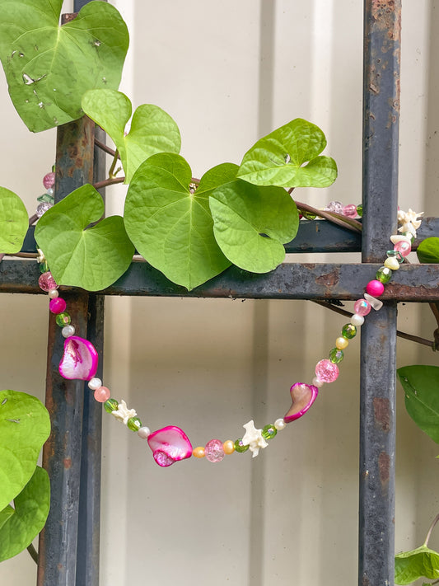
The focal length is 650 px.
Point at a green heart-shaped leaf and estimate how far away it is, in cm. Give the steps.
Position in the image: (175, 219)
Edge pixels: (159, 155), (193, 287)
Apparent size = sqrt((193 - 159)^2 + (287 - 155)^2) = 136 px
Real size ≈ 6.5 cm
Distance from the camera = focal length * real size / apparent size = 650 * 6.5 / 136 = 31.1 cm
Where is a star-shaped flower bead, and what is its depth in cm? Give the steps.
Position in the image: (254, 438)
Edge pixels: (248, 423), (258, 453)
Apparent size = sqrt((258 - 248)^2 + (453 - 423)^2) = 32 px
Real size ≈ 1.6 cm
Distance from the camera = focal length * real size / apparent size = 650 * 1.6 / 32 = 32.5 cm
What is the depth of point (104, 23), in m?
0.318
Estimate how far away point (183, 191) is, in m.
0.313
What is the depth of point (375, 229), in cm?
31.7
